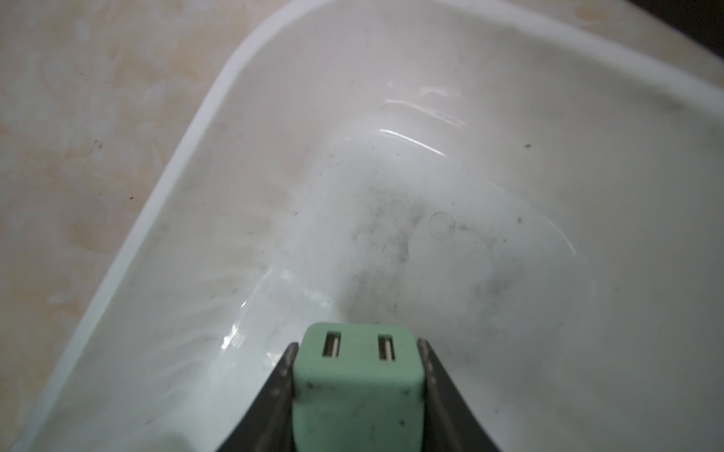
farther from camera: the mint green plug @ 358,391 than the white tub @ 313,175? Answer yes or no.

no

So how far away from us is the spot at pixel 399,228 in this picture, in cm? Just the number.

12.5

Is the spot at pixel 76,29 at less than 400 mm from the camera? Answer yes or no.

yes

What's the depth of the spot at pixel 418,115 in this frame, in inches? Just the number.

5.0

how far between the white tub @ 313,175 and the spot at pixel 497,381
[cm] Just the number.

12.7

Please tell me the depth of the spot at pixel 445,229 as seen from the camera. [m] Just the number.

0.121

